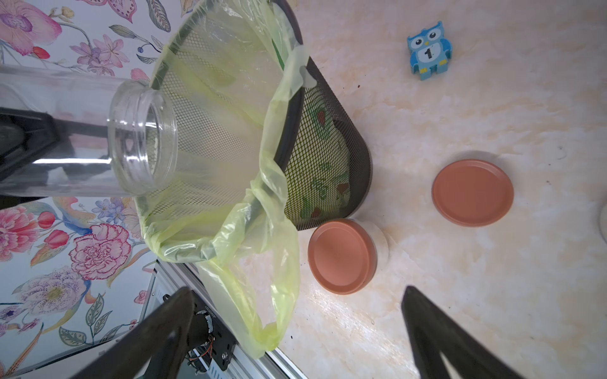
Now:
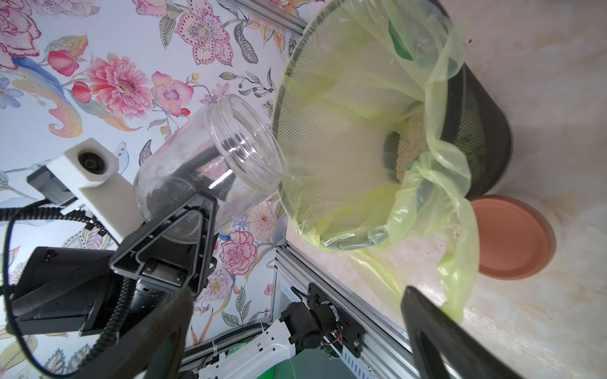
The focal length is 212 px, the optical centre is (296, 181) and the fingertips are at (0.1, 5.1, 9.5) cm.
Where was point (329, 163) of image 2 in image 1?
[215, 162]
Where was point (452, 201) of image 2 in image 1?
[269, 222]
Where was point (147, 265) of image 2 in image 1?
out of view
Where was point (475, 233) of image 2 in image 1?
[296, 254]
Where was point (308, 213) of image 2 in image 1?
[166, 214]
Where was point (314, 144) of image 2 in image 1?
[201, 139]
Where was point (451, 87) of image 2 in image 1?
[289, 110]
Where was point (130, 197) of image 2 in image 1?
out of view
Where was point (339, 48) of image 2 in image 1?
[232, 42]
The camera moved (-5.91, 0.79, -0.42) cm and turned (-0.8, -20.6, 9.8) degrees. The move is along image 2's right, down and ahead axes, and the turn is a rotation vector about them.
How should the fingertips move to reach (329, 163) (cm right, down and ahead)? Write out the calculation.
In image 1: (215, 162)
Lens distortion: small
With the camera's turn undone = (215, 162) rotated by (0.8, 20.6, -9.8) degrees = (292, 167)
Disparity in x = 292 − 329 = -37 px
Pixels from centre = 292 − 296 = -4 px
Depth = (focal length × move right − pixels from centre × move ahead) / disparity = (212 × (-5.91) − (-4) × (-0.42)) / (-37) = (-1252.92 − 1.68) / (-37) = -1254.6 / (-37) = 33.9 cm
Right of the camera = (x − centre x) × depth / focal length = (329 − 296) × 33.9 / 212 = 5.3 cm
Down from the camera = (y − centre y) × depth / focal length = (163 − 181) × 33.9 / 212 = -2.9 cm
Offset = (right, down, depth) − fingertips = (5.3, -2.9, 33.9) − (0.1, 5.1, 9.5) = (5.2, -8.0, 24.4) cm
Between the fingers? no
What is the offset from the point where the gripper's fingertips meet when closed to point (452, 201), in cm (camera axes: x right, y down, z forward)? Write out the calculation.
In image 1: (269, 222)
Lens distortion: small
With the camera's turn undone = (269, 222) rotated by (0.8, 20.6, -9.8) degrees = (353, 217)
Disparity in x = 353 − 452 = -99 px
Pixels from centre = 353 − 296 = 57 px
Depth = (focal length × move right − pixels from centre × move ahead) / disparity = (212 × (-5.91) − 57 × (-0.42)) / (-99) = (-1252.92 − (-23.94)) / (-99) = -1228.98 / (-99) = 12.4 cm
Right of the camera = (x − centre x) × depth / focal length = (452 − 296) × 12.4 / 212 = 9.1 cm
Down from the camera = (y − centre y) × depth / focal length = (201 − 181) × 12.4 / 212 = 1.2 cm
Offset = (right, down, depth) − fingertips = (9.1, 1.2, 12.4) − (0.1, 5.1, 9.5) = (9.0, -3.9, 2.9) cm
Between the fingers? no
